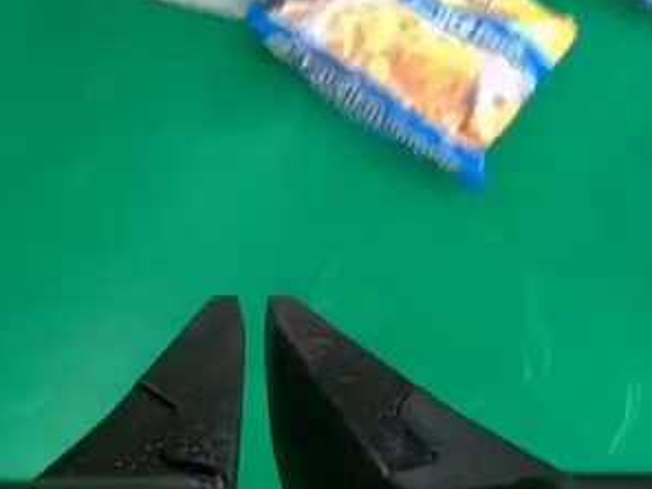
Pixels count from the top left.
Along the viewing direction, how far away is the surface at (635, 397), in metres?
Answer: It's roughly 0.333 metres from the lens.
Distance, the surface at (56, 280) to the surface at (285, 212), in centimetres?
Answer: approx 10.6 centimetres
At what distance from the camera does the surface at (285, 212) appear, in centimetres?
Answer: Somewhere near 32.8 centimetres.
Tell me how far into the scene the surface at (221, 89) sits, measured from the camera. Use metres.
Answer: It's roughly 0.345 metres from the lens.
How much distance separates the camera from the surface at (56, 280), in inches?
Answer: I'd estimate 11.5 inches.
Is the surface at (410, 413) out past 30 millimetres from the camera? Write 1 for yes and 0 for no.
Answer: 1
